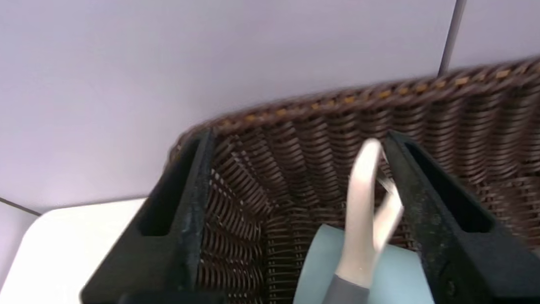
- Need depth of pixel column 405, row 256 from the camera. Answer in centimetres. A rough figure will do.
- 16 cm
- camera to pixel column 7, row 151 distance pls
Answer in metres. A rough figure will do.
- 0.25 m
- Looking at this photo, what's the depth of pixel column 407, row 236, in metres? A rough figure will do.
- 0.23 m
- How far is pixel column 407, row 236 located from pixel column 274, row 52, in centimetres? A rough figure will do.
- 16 cm
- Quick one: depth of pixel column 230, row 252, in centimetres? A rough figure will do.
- 21 cm
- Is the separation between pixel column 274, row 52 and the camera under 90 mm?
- No
